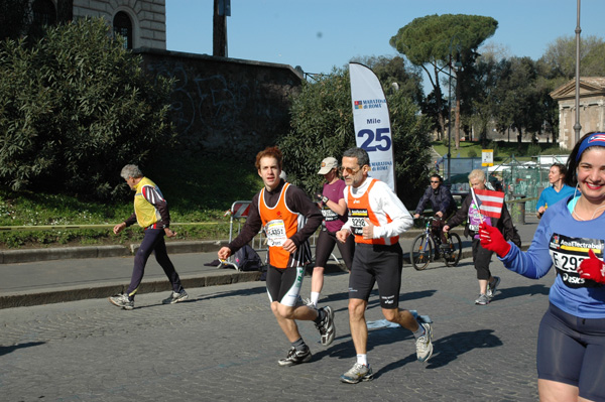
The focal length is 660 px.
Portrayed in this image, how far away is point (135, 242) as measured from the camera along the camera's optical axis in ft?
40.5

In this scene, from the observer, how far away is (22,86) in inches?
525

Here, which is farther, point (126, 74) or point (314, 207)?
point (126, 74)

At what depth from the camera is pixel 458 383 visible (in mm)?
5062

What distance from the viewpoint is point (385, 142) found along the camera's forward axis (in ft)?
42.1

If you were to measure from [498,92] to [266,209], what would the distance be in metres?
72.6

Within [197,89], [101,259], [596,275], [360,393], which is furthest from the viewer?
[197,89]

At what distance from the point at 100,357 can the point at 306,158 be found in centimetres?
1332

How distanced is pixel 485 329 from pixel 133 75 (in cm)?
1040

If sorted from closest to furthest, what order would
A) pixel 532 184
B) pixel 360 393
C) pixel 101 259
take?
1. pixel 360 393
2. pixel 101 259
3. pixel 532 184

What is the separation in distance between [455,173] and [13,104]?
35397mm

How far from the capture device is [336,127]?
726 inches

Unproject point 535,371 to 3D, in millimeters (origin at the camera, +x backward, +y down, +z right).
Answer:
(-5453, 1400, 1918)

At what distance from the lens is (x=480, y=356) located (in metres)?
5.89

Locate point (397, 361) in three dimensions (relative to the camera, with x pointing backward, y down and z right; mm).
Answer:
(-5691, 1375, 817)

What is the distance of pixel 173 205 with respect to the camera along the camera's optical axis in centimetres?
1532

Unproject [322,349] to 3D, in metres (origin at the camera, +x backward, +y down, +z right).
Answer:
(-6.16, 1.38, 0.18)

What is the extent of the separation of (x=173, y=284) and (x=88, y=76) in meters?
7.21

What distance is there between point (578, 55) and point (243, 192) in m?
17.5

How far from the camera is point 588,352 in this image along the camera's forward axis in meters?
2.97

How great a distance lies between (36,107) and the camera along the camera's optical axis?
13.0 m

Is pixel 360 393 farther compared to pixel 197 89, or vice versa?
pixel 197 89

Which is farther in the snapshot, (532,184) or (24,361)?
(532,184)
